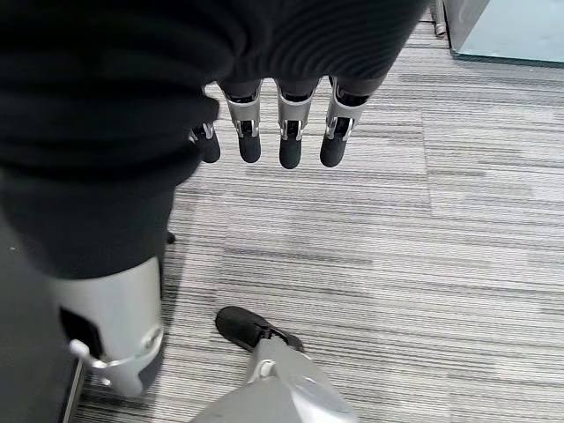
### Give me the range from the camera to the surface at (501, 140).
It's about 63.3 cm away.

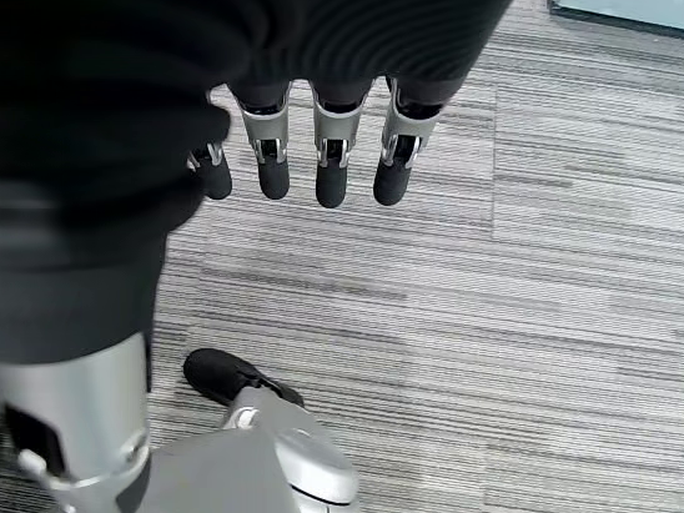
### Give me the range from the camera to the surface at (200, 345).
It's about 55.4 cm away.

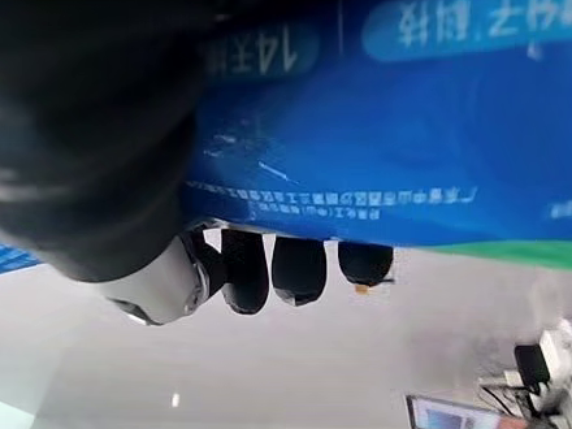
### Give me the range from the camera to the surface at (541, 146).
It's about 6.7 cm away.

